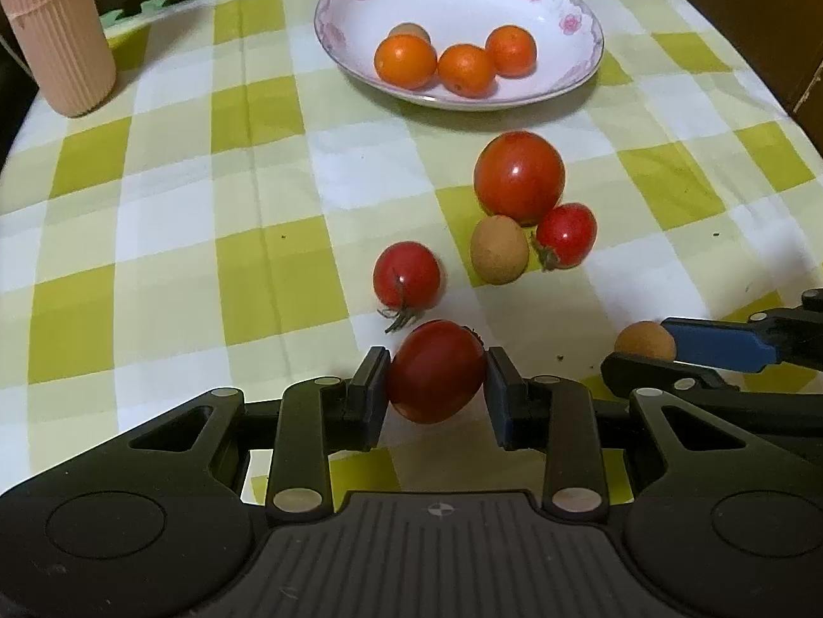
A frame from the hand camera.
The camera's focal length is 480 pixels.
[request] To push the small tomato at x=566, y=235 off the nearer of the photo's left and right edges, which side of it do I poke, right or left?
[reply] Left.
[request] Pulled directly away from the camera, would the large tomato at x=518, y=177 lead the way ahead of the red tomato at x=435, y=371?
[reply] Yes.
